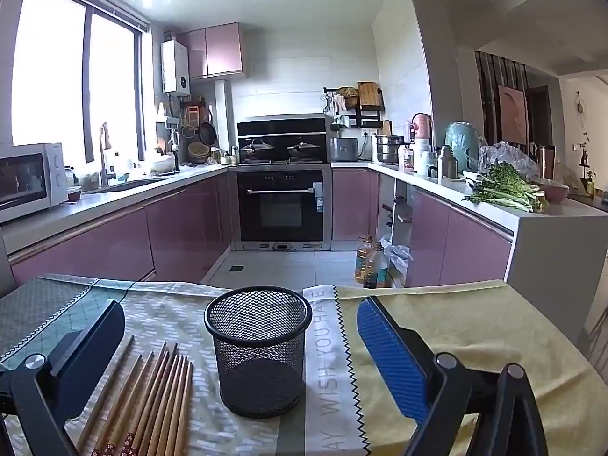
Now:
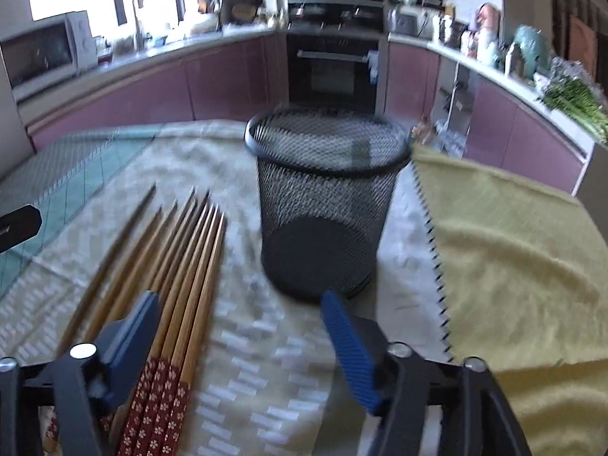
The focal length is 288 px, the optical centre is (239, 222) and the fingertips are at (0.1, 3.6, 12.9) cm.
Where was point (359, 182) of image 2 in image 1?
[280, 344]
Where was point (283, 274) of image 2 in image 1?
[236, 402]
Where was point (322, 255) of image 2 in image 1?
[259, 388]
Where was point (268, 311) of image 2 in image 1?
[228, 425]
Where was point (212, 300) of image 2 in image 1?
[188, 421]
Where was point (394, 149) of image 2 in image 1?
[301, 319]
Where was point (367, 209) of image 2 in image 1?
[289, 355]
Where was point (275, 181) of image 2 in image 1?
[226, 349]
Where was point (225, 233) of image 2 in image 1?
[192, 375]
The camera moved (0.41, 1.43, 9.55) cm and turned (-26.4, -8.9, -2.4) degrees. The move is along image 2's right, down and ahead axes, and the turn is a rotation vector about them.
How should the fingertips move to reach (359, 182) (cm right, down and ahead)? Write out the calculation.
Same point in image 1: (280, 344)
Lens distortion: too large to triangulate
Estimated depth: about 11.3 cm
Right of the camera: about 5.0 cm
Down from the camera: about -1.7 cm
From the fingertips = (right, down, depth) - fingertips = (5.0, -1.7, 11.3) - (0.1, 3.6, 12.9) = (4.9, -5.3, -1.6) cm
Between the fingers? no
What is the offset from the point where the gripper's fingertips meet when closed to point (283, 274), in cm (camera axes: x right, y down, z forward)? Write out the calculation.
Same point in image 1: (236, 402)
Lens distortion: too large to triangulate
Estimated depth: about 17.4 cm
Right of the camera: about 2.7 cm
Down from the camera: about 3.3 cm
From the fingertips = (right, down, depth) - fingertips = (2.7, 3.3, 17.4) - (0.1, 3.6, 12.9) = (2.6, -0.3, 4.5) cm
Between the fingers? no
